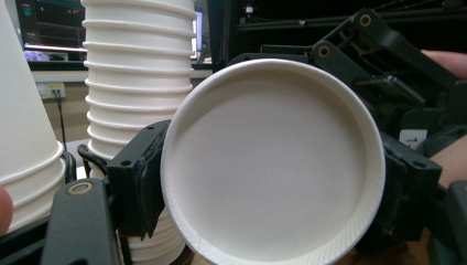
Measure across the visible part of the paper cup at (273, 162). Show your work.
True span ≈ 7.1 cm
Edges: (161, 162), (384, 162)
Span in the image = 384 - 161 = 223 px
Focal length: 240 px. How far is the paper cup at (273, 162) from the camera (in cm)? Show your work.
Distance = focal length · true span / span in the image = 240 · 7.1 / 223 = 7.6 cm
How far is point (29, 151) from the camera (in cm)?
13.9
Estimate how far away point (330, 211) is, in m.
0.081
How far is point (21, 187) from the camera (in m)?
0.136
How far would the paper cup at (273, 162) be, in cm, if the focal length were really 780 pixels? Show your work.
Distance = focal length · true span / span in the image = 780 · 7.1 / 223 = 24.8 cm
